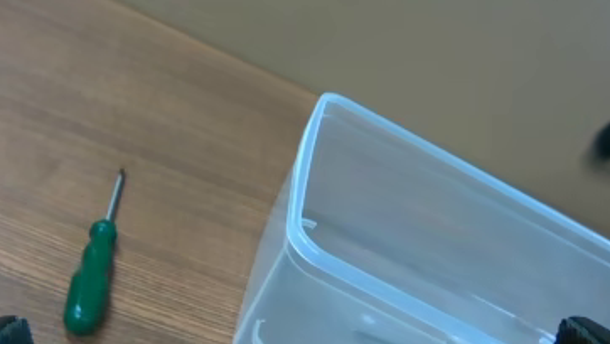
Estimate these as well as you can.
Which has the larger depth value, the point at x=282, y=9 or the point at x=593, y=307?
Looks like the point at x=282, y=9.
Which has the larger depth value, the point at x=322, y=41 or the point at x=37, y=164?
Looks like the point at x=322, y=41.
Which has the larger depth value, the point at x=595, y=123 or the point at x=272, y=309?
Looks like the point at x=595, y=123.
Distance of the point at x=499, y=19 from camera < 100 centimetres? (yes/no)
Yes
Now find how far the point at x=37, y=164 is from the point at x=499, y=19.
About 47.9 centimetres apart.
If I drew a straight line from the point at x=593, y=307 to the point at x=322, y=41, how long would it be?
36.8 centimetres or so.
